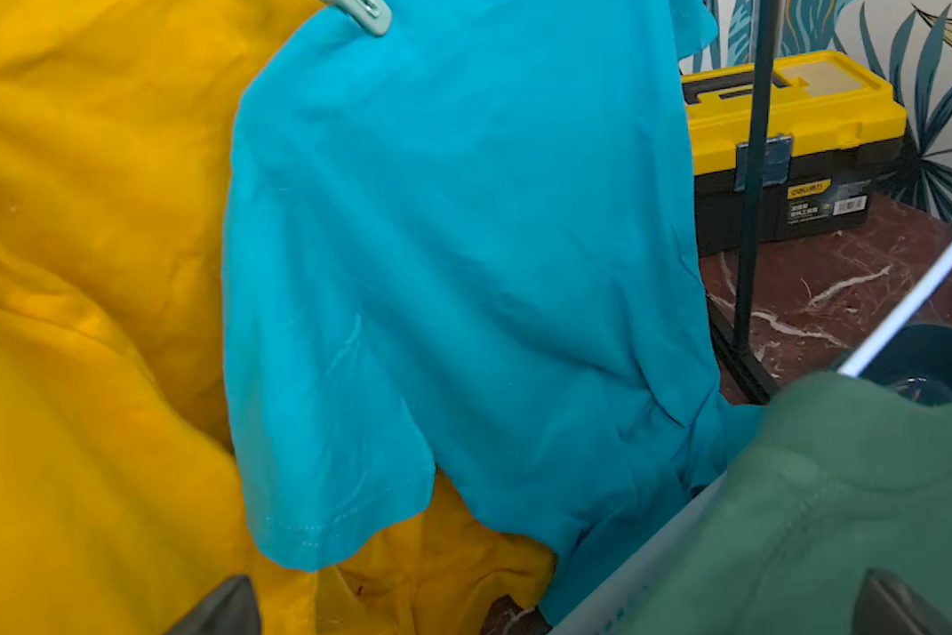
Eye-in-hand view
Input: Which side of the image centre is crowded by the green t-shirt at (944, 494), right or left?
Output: Right
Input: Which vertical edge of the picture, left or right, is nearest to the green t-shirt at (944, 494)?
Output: Right
